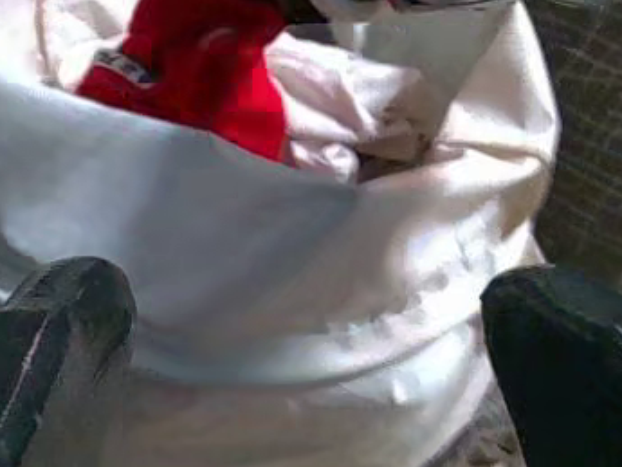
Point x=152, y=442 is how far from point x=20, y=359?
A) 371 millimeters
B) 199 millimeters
A)

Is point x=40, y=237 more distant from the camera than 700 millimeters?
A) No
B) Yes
A)

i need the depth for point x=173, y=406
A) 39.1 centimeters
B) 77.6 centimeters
A)

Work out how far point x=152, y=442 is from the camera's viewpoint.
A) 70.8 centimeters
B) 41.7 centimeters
B)

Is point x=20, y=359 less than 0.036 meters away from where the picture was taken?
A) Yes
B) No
B)

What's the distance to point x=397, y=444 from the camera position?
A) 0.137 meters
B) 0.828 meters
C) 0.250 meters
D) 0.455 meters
D)

